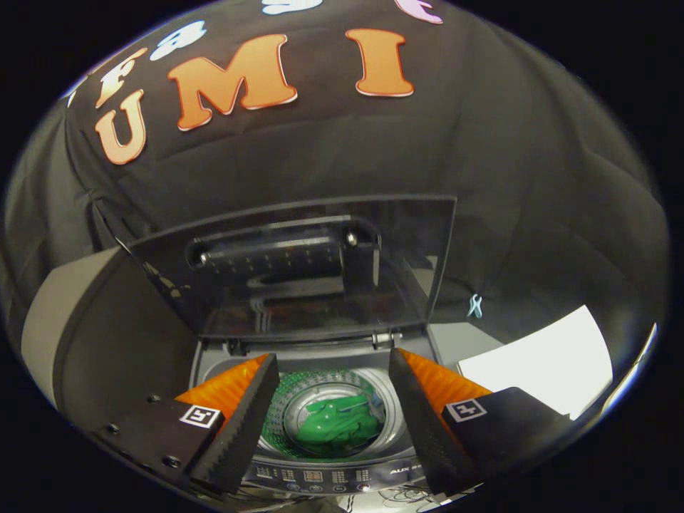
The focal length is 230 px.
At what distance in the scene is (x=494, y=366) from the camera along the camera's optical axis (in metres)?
0.425

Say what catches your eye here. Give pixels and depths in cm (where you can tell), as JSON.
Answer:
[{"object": "washing machine", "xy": [325, 473]}, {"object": "drum", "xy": [276, 427]}, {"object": "lid", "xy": [297, 271], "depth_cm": 23.6}, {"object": "green garment", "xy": [337, 424]}, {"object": "white sheet", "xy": [546, 360]}]

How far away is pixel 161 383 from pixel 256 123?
0.731 m

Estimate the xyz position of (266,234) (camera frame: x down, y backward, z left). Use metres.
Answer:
(-0.023, -0.207, 0.069)

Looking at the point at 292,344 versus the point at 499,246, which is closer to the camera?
the point at 292,344

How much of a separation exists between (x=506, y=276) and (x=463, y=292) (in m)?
0.243

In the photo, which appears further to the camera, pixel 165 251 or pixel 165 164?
pixel 165 164

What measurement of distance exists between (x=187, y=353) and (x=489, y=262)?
1.088m

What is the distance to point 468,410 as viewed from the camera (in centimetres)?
6.3

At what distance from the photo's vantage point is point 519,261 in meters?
0.796

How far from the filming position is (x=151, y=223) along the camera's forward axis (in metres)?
0.745

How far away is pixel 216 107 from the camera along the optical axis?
468 mm

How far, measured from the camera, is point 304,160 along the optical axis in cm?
62.7

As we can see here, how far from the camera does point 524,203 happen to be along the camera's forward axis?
0.647m

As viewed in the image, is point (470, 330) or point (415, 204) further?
point (470, 330)

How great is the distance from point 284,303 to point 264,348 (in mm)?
119

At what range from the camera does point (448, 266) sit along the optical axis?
0.934m

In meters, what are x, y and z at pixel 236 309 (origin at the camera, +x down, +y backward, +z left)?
(0.077, -0.270, 0.135)
